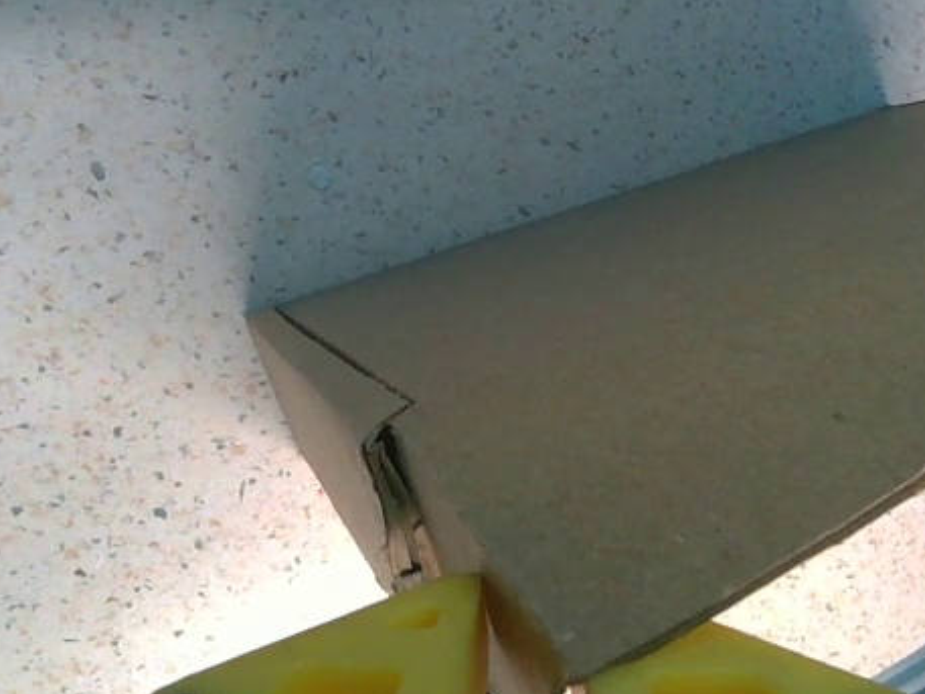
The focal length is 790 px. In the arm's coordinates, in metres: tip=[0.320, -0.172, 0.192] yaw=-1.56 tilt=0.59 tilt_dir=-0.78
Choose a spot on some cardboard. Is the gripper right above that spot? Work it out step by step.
Cardboard: at (620, 405)
Going straight down, the gripper lands at: (528, 622)
Gap right in the image: about 0.020 m
Gap up in the image: about 0.023 m
Image right, in the arm's axes = (cos(yaw), sin(yaw)) = (cos(-1.56), sin(-1.56)) = (0.011, -1.000)
Image up, in the arm's axes = (-sin(yaw), cos(yaw)) = (1.000, 0.011)
Move = gap right * image right + gap up * image up = 0.020 * (0.011, -1.000) + 0.023 * (1.000, 0.011) = (0.023, -0.020) m
New position = tip + move = (0.320, -0.172) + (0.023, -0.020) = (0.343, -0.192) m
Length of the move = sqrt(0.023^2 + (-0.020)^2) = 0.030 m
Lined up (within 0.02 m)? 0.030 >= 0.02, so no
